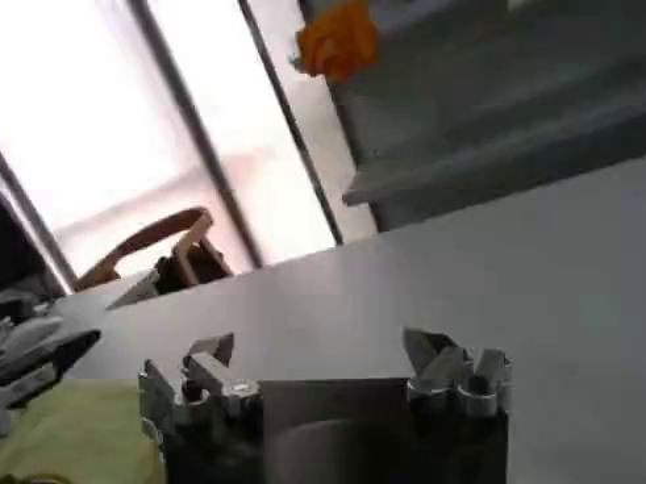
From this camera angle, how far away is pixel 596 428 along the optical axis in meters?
0.226

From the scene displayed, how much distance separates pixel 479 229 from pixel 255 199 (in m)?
1.545

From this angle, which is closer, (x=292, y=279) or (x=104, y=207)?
(x=292, y=279)

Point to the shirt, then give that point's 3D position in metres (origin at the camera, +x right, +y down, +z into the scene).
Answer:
[69, 435], at (-0.263, 0.200, 0.435)

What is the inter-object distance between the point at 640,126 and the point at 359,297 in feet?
3.960

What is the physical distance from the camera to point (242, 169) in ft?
6.291

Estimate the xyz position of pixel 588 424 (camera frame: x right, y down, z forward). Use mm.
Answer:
(140, 96, 230)

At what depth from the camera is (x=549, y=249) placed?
1.325ft

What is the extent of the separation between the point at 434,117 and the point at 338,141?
1.410ft

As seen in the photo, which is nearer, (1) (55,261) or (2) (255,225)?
(2) (255,225)

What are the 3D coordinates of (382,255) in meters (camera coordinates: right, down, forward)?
(0.073, 0.017, 0.543)

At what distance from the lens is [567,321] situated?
30.8cm

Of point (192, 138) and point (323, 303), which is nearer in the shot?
point (323, 303)

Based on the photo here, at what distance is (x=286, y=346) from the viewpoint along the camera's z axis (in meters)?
0.431

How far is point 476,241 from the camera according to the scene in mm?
476

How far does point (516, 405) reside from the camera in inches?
10.18

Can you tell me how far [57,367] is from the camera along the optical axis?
0.252 m

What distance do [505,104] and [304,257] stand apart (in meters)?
0.992
